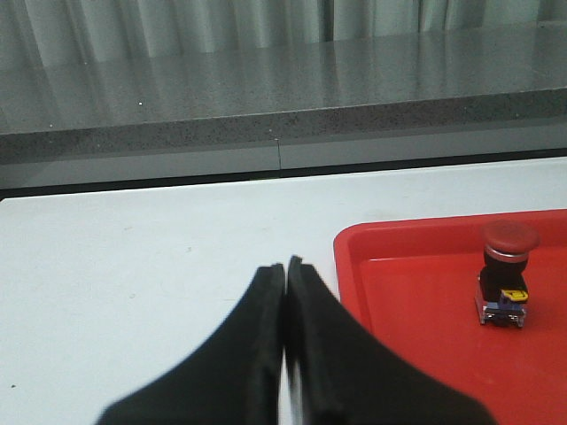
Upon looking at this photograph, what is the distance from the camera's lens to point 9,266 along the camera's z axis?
483mm

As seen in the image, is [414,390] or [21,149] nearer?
[414,390]

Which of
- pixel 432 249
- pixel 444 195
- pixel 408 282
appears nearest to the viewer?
pixel 408 282

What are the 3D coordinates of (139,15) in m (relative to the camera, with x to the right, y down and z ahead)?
(-0.362, -0.445, 1.097)

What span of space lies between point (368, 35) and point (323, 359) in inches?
48.47

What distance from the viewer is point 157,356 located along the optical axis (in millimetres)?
346

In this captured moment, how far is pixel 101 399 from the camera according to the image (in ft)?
1.031

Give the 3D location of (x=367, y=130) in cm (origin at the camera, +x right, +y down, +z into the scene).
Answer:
(11.2, -8.4, 58.6)

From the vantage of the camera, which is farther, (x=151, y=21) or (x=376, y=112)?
(x=151, y=21)

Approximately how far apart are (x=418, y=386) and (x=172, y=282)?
0.393m

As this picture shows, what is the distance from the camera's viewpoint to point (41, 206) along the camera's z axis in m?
0.612

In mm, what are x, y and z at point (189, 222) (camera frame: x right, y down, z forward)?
(-117, 37, 534)

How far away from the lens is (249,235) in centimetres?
49.4

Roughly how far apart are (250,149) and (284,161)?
5.3cm

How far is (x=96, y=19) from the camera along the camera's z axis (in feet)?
3.560

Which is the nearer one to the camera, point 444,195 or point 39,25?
point 444,195

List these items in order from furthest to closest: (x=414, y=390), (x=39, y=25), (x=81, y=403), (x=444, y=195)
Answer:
(x=39, y=25)
(x=444, y=195)
(x=81, y=403)
(x=414, y=390)

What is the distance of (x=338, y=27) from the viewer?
3.766 feet

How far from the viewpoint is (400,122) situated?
0.580 meters

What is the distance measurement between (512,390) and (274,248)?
251 mm

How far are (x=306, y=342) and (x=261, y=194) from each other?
0.506m

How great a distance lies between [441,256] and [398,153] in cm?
23.0

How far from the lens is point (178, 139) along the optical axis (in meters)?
0.604
